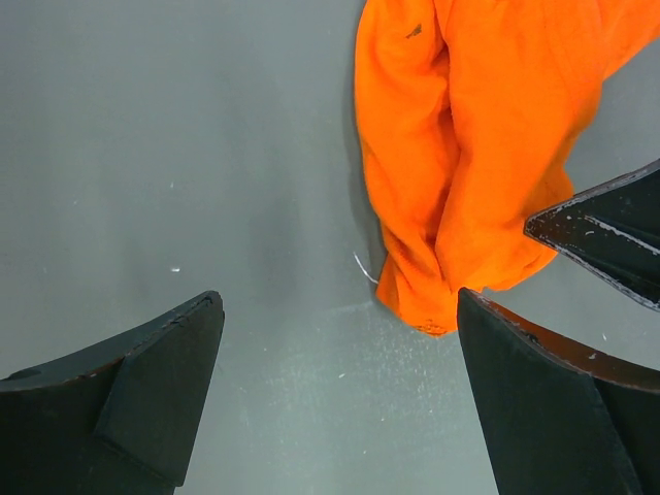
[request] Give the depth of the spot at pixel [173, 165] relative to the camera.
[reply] 235 millimeters
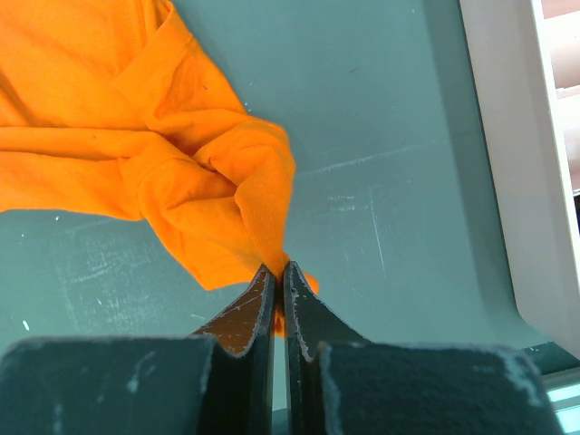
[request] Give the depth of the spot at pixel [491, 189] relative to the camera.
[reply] 274 millimeters
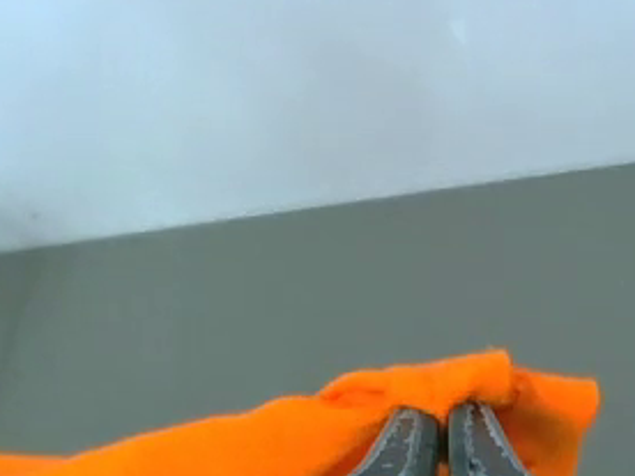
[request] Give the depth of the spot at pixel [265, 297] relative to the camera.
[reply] 800 millimeters
